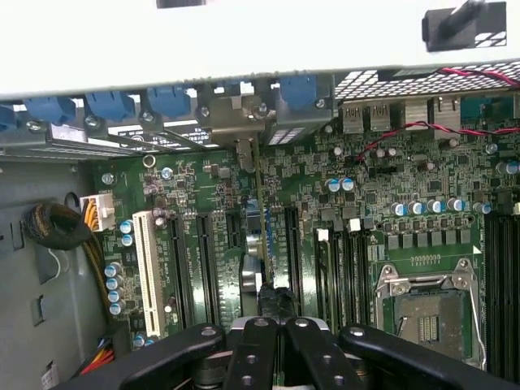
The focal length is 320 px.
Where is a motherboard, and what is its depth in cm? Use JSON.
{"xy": [369, 236], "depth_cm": 22.7}
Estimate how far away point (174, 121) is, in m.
0.115
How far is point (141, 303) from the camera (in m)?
0.231
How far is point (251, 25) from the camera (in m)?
0.072
